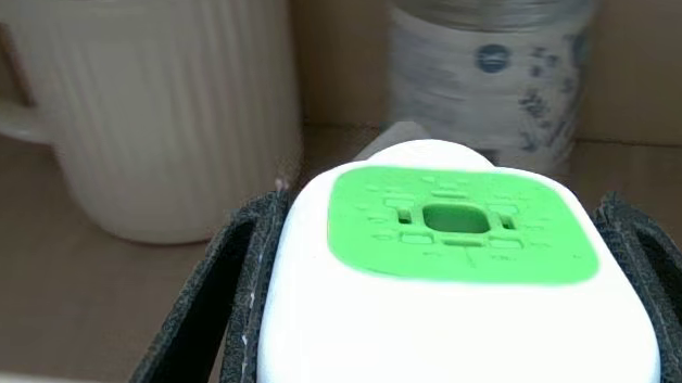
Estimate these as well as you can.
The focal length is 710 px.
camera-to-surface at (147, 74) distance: 20.9 cm.
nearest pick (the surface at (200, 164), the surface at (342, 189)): The surface at (342, 189).
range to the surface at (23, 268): 24.1 cm.
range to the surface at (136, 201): 23.6 cm.
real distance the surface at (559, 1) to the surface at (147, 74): 12.0 cm.
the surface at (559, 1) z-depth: 20.1 cm.
